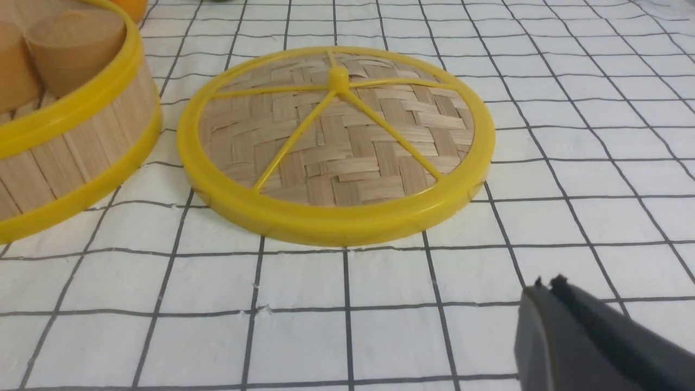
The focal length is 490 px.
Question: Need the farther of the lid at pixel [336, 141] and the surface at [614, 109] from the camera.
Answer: The surface at [614, 109]

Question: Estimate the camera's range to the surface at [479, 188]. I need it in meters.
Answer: 0.324 metres

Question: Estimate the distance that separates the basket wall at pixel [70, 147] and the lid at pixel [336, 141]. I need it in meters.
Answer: 0.154 metres

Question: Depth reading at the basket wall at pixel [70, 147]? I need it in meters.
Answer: 0.286 metres

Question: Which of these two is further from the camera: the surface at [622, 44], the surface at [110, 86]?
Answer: The surface at [622, 44]

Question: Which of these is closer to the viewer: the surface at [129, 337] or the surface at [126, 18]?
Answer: The surface at [129, 337]

